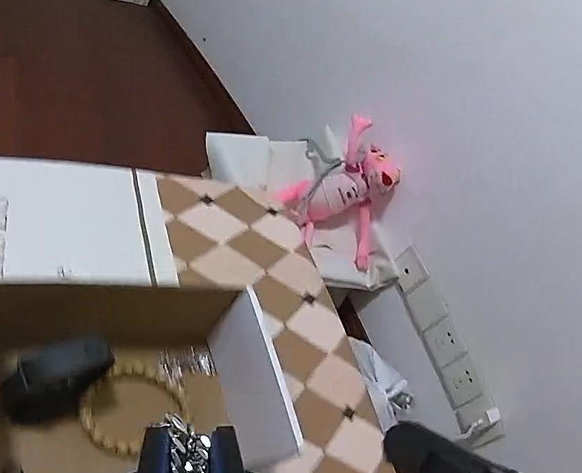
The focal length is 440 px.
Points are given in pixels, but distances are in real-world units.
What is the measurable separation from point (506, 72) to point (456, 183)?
0.264m

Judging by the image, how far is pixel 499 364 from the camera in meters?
0.780

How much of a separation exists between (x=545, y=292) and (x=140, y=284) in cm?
73.6

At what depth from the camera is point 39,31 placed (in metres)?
1.478

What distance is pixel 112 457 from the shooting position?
23.9 cm

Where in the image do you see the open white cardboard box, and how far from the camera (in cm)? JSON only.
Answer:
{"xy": [259, 383], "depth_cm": 28.3}

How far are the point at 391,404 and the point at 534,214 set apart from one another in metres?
0.463

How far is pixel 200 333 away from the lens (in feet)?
1.081

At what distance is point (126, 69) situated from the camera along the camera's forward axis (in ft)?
5.026

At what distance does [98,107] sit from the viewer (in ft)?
4.195

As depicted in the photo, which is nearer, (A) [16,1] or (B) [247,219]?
(B) [247,219]

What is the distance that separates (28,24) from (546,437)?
216.4cm

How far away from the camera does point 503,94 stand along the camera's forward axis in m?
0.791

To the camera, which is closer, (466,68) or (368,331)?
(466,68)

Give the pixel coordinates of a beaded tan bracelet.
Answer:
(133, 411)

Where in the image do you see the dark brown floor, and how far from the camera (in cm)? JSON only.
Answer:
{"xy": [68, 72], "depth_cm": 134.4}

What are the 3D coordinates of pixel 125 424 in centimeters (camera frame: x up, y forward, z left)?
(-12.4, 26.0, 10.7)

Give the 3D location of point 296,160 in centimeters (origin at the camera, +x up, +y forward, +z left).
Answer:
(19.2, 112.1, -1.8)

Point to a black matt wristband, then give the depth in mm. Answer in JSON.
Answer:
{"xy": [53, 379], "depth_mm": 209}

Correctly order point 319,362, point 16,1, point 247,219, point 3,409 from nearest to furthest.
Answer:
point 3,409 → point 319,362 → point 247,219 → point 16,1

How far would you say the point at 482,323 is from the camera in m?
0.822
